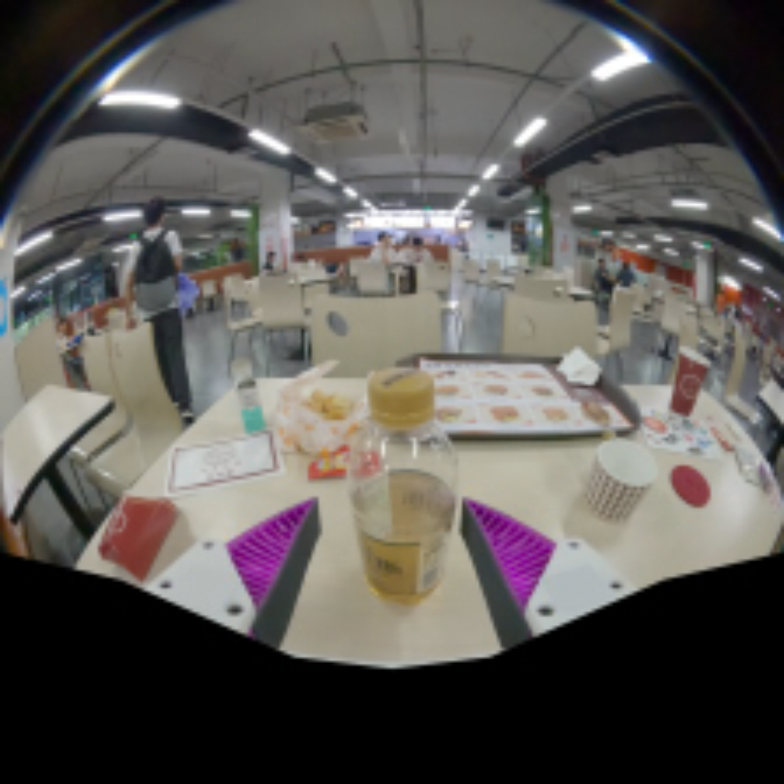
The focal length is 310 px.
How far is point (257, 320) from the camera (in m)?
2.438
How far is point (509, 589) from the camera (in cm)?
7.3
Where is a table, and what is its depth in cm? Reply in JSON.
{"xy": [491, 481], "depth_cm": 31.9}
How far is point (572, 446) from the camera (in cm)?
36.1
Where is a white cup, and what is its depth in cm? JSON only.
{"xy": [617, 488], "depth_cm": 22.3}
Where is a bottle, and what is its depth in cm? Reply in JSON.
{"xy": [407, 502], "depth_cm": 13.8}
